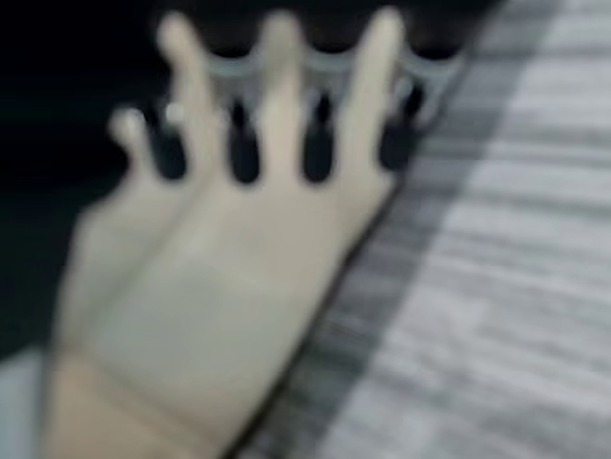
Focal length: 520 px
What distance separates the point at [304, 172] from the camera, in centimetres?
Its depth is about 16 centimetres.
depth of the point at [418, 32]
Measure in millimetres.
Looks like 91 millimetres.
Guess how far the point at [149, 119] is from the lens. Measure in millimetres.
Maybe 131 millimetres.
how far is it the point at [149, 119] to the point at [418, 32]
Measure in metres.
Around 0.07 metres.
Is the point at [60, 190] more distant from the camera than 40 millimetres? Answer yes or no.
yes
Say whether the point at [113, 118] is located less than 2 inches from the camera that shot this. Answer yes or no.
no
